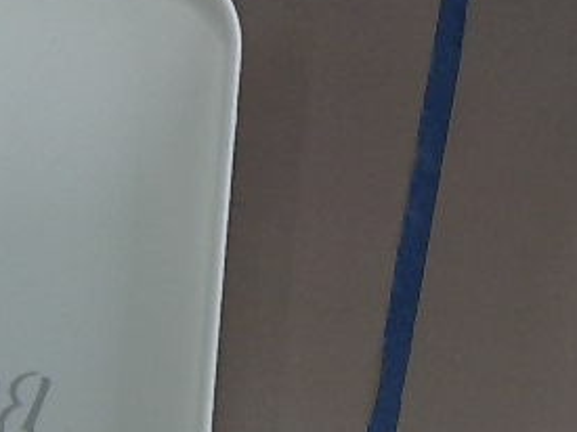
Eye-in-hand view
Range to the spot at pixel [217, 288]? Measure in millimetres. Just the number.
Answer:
341
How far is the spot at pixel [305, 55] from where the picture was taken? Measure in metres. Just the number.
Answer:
0.340
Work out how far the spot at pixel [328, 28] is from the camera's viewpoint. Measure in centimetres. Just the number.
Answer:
33.9
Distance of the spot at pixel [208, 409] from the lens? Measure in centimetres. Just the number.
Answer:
34.2
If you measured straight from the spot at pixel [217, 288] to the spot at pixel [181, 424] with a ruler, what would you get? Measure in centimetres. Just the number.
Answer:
5.0
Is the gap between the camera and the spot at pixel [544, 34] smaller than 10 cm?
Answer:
no
